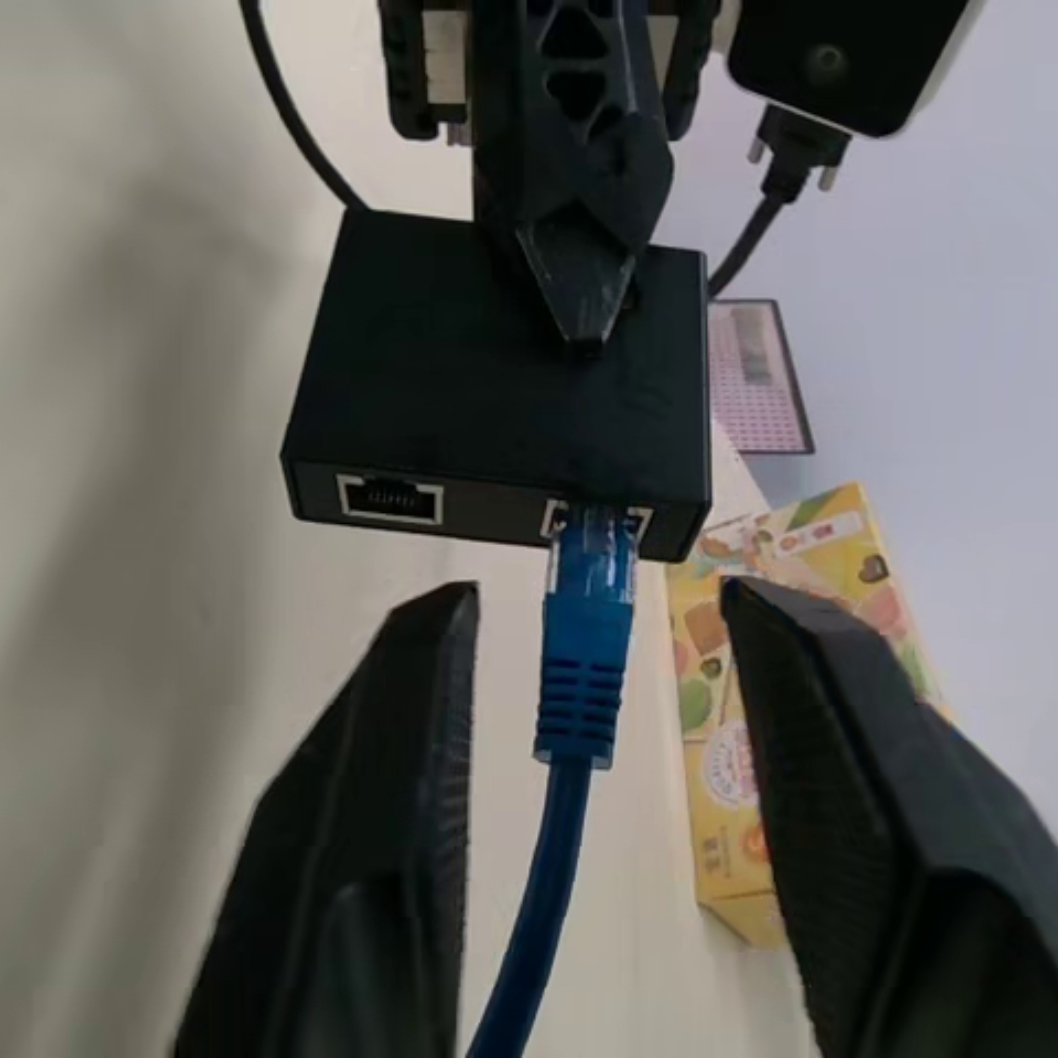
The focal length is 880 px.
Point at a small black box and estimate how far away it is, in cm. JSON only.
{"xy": [446, 419], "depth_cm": 12.0}
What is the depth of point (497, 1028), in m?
0.091
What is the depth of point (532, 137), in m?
0.123
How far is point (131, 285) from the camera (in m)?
0.211
